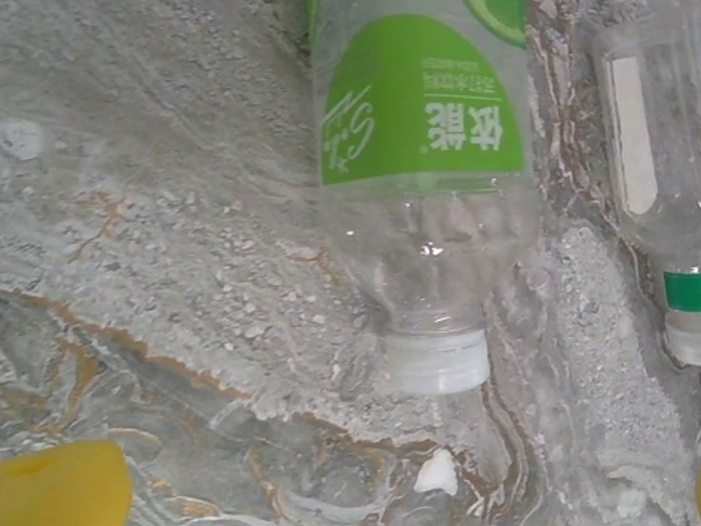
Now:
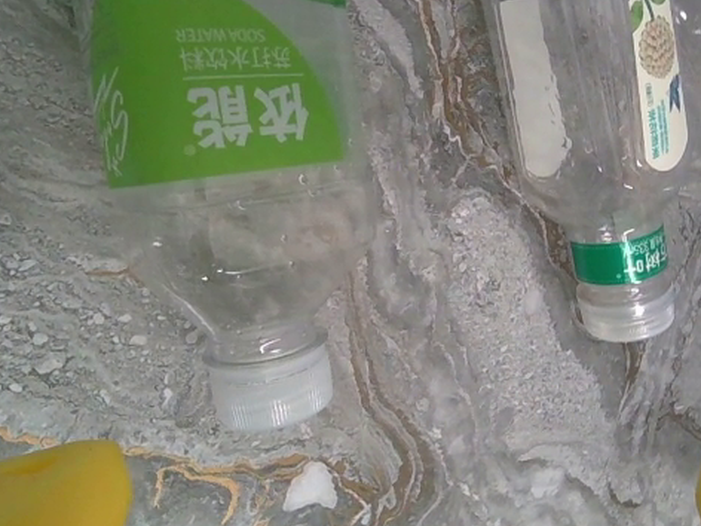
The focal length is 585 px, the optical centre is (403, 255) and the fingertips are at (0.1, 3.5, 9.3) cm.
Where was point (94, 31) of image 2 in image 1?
[344, 59]
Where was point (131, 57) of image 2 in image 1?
[387, 76]
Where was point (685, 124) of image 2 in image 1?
out of view
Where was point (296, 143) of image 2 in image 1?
[493, 152]
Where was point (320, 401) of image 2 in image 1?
[478, 377]
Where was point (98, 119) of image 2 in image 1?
[328, 128]
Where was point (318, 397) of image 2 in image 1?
[477, 373]
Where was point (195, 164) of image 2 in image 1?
[425, 161]
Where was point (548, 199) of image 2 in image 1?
[646, 231]
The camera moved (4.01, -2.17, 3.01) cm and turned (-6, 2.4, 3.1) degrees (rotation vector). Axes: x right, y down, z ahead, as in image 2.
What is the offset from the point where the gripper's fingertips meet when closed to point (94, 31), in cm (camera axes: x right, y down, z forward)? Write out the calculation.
In image 1: (344, 59)
Lens distortion: small
With the camera's turn undone = (344, 59) rotated by (6, -2.4, -3.1) degrees = (303, -9)
Disparity in x = 303 − 94 = 209 px
Pixels from centre = 303 − 403 = -100 px
Depth = (focal length × move right − pixels from centre × move ahead) / disparity = (585 × 4.01 − (-100) × 3.01) / 209 = (2345.85 − (-301)) / 209 = 2646.85 / 209 = 12.7 cm
Right of the camera = (x − centre x) × depth / focal length = (94 − 403) × 12.7 / 585 = -6.7 cm
Down from the camera = (y − centre y) × depth / focal length = (31 − 255) × 12.7 / 585 = -4.9 cm
Offset = (right, down, depth) − fingertips = (-6.7, -4.9, 12.7) − (0.1, 3.5, 9.3) = (-6.8, -8.4, 3.4) cm
Between the fingers? no
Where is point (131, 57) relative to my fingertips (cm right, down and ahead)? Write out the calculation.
In image 1: (387, 76)
Lens distortion: small
With the camera's turn undone = (387, 76) rotated by (6, -2.4, -3.1) degrees = (350, 8)
Disparity in x = 350 − 131 = 219 px
Pixels from centre = 350 − 403 = -53 px
Depth = (focal length × move right − pixels from centre × move ahead) / disparity = (585 × 4.01 − (-53) × 3.01) / 219 = (2345.85 − (-159.53)) / 219 = 2505.38 / 219 = 11.4 cm
Right of the camera = (x − centre x) × depth / focal length = (131 − 403) × 11.4 / 585 = -5.3 cm
Down from the camera = (y − centre y) × depth / focal length = (57 − 255) × 11.4 / 585 = -3.9 cm
Offset = (right, down, depth) − fingertips = (-5.3, -3.9, 11.4) − (0.1, 3.5, 9.3) = (-5.4, -7.4, 2.1) cm
Between the fingers? no
